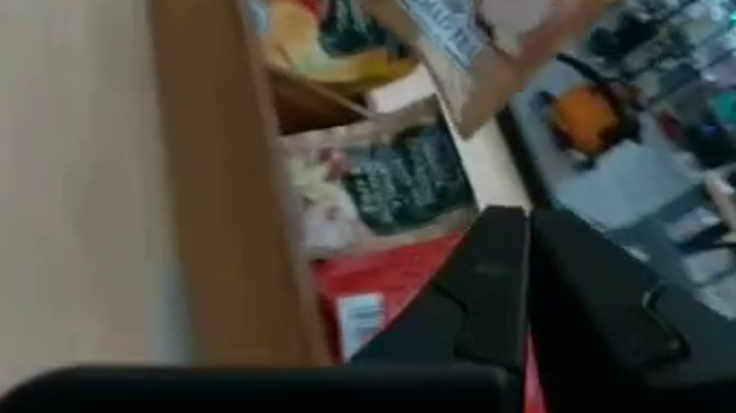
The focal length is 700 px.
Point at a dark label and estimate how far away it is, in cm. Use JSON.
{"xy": [407, 185], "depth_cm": 26.8}
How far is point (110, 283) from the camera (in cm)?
20.8
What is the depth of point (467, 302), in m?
0.070
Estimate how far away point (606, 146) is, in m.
4.262
